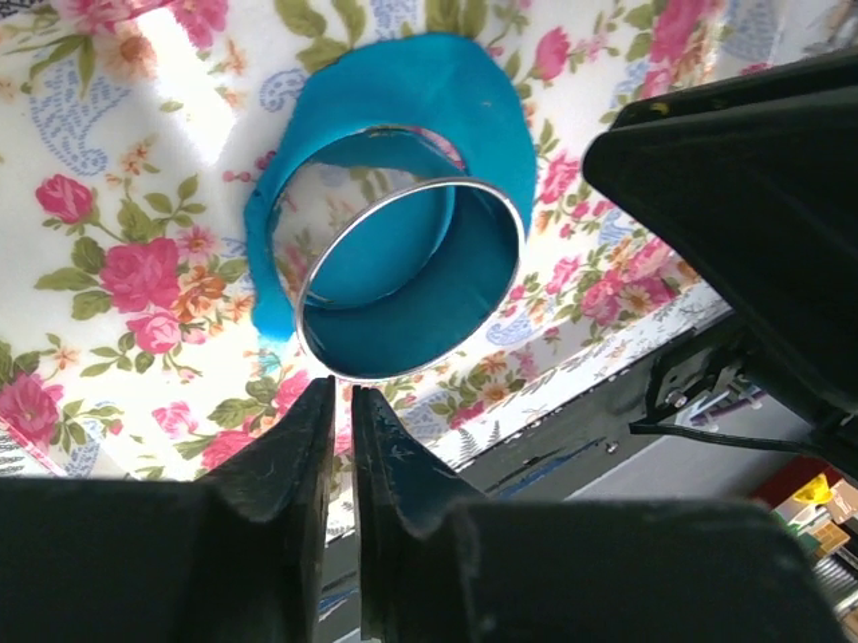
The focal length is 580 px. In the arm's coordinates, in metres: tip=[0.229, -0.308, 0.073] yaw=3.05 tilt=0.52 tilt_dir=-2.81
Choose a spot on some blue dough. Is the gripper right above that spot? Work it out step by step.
Blue dough: at (422, 81)
Spot straight below the gripper: (266, 289)
Gap right in the picture ≈ 0.053 m
Gap up in the picture ≈ 0.059 m
Picture right, in the arm's axes = (cos(yaw), sin(yaw)) = (cos(3.05), sin(3.05)) = (-0.996, 0.091)
Picture up, in the arm's axes = (-sin(yaw), cos(yaw)) = (-0.091, -0.996)
Move = gap right · picture right + gap up · picture up = 0.053 · (-0.996, 0.091) + 0.059 · (-0.091, -0.996) = (-0.058, -0.054) m
Target = tip + move = (0.229, -0.308) + (-0.058, -0.054) = (0.171, -0.362) m
Length of the move = √((-0.058)² + (-0.054)²) = 0.079 m
Lined up (within 0.02 m)? 0.079 ≥ 0.02, so no
